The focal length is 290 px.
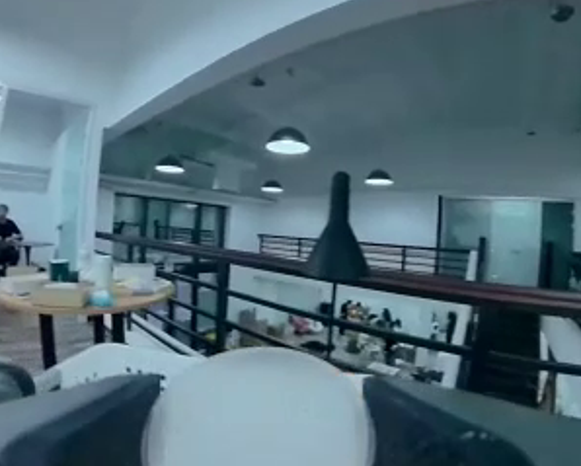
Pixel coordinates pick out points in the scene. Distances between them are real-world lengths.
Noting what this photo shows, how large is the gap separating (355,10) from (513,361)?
152.6cm

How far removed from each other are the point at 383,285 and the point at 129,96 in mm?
2790

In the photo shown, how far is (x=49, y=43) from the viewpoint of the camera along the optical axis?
204.6 centimetres

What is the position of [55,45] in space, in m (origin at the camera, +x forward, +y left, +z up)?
(2.096, 2.301, 1.902)

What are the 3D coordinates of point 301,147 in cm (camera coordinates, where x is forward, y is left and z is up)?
(342.4, -13.7, 102.2)

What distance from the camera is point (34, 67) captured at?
199.2 cm

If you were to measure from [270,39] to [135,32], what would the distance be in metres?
2.176

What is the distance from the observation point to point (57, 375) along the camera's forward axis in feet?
0.741

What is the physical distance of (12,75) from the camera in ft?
6.076

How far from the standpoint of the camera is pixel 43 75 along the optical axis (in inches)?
81.96

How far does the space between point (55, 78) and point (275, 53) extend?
2380mm

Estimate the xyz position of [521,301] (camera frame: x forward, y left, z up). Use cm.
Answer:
(78.9, -72.5, -20.9)

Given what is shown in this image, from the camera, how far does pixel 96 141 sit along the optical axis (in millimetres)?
2614

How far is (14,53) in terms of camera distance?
1815mm

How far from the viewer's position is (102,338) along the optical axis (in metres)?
1.613

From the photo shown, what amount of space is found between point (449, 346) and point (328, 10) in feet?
4.873

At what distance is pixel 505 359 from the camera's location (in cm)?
81.6
